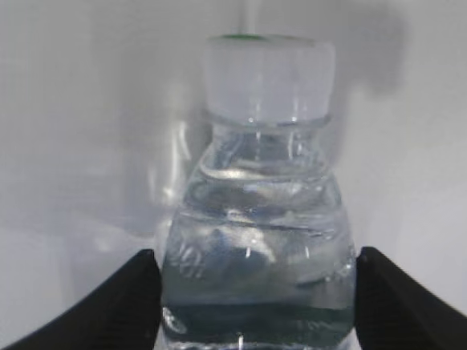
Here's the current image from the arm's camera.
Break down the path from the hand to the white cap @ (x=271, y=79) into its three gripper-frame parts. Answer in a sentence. My fingers reach the white cap @ (x=271, y=79) once I move 0.6 cm right, 5.0 cm up and 2.5 cm forward.
